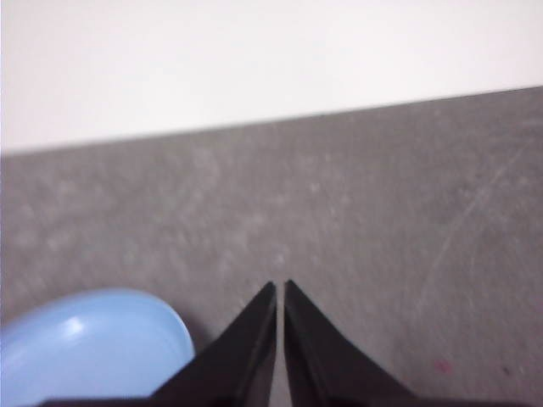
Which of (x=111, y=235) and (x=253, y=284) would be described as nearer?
(x=253, y=284)

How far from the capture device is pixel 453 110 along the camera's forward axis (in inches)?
24.50

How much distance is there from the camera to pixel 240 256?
38.5 cm

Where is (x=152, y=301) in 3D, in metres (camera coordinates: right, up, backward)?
(-0.102, -0.080, -0.310)

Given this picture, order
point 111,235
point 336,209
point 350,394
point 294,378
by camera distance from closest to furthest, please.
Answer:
point 350,394 < point 294,378 < point 336,209 < point 111,235

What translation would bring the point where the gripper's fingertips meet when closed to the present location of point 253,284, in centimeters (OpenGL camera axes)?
(-2.4, -4.5, -22.3)

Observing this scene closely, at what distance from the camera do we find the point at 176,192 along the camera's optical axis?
537 millimetres

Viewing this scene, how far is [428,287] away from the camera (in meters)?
0.307

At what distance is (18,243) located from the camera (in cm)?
48.6

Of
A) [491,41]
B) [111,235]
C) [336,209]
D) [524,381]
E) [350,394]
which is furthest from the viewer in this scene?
[491,41]

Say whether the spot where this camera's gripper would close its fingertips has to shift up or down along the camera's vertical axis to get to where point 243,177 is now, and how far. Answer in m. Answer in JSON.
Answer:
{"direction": "up", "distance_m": 0.065}

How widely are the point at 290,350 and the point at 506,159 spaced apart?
1.493 feet

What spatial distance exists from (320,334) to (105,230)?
44.9 cm

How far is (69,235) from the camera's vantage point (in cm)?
48.1

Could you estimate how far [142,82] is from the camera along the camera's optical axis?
701 millimetres

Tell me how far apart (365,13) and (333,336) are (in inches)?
24.54

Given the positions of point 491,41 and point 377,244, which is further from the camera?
point 491,41

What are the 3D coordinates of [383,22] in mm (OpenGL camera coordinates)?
(167, 284, -607)

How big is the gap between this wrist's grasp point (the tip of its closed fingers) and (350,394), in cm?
5.8

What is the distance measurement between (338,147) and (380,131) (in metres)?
0.082

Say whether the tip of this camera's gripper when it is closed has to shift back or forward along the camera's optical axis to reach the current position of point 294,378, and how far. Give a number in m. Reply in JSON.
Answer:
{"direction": "back", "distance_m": 0.023}

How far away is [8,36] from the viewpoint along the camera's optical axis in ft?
2.211

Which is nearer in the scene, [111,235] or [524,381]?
[524,381]

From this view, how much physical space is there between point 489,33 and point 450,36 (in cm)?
5.7

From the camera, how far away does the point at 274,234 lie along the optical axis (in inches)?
16.05

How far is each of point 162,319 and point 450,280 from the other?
23.2 centimetres

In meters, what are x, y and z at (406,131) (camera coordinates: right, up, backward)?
(0.196, 0.109, -0.585)
